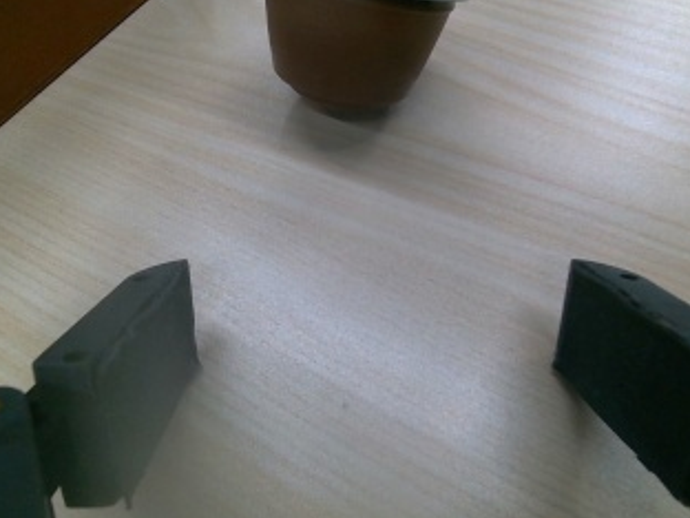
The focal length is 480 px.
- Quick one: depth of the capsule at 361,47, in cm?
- Approx. 11.0 cm
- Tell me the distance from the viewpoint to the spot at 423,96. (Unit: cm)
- Approx. 14.3 cm
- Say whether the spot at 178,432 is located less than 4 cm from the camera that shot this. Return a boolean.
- False
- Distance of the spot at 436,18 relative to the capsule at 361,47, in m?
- Approx. 0.019 m
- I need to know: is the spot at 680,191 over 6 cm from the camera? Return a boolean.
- True
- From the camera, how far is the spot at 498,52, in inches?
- Approx. 6.0 in
